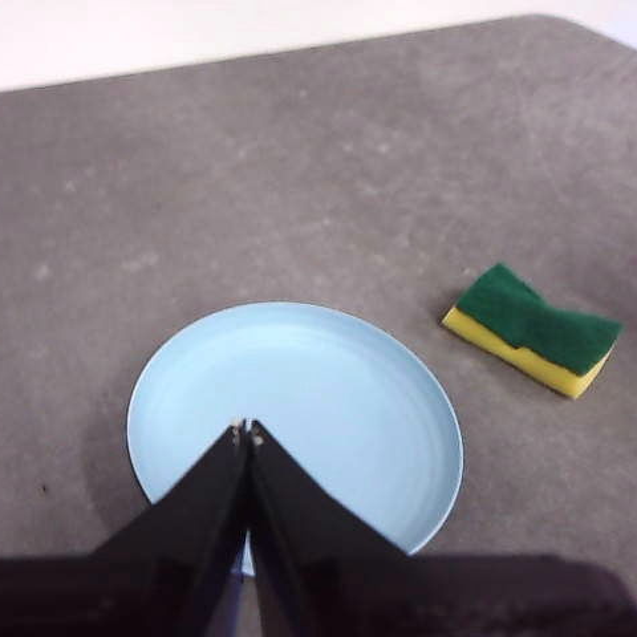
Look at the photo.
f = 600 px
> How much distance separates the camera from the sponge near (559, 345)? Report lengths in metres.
approx. 0.42m
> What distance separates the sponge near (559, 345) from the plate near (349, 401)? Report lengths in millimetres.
approx. 152mm
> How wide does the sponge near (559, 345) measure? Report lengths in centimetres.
approx. 5cm
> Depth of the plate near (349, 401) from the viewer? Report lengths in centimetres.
approx. 41cm
